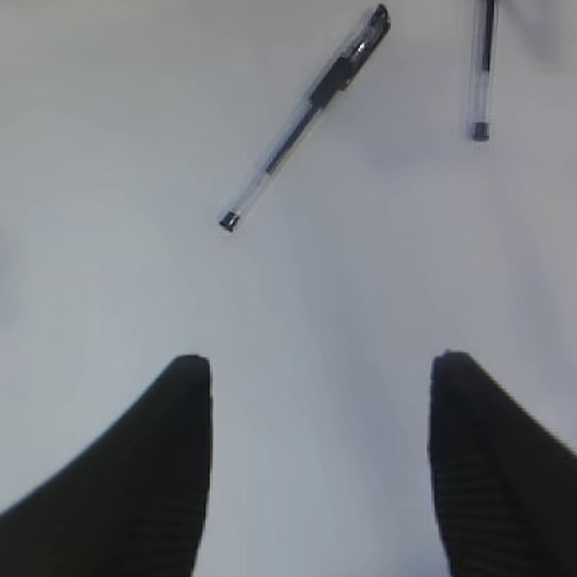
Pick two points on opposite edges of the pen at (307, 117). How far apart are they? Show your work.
Actual span ~ 14.8 cm
Edges: (223, 226), (388, 13)
Apparent span = sqrt((388 - 223)**2 + (226 - 13)**2) = 269 px
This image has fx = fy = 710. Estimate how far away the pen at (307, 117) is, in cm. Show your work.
Depth = focal length * actual span / apparent span = 710 * 14.8 / 269 = 39.1 cm
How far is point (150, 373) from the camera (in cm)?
35.7
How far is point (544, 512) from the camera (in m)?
0.073
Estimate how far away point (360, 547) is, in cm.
35.3
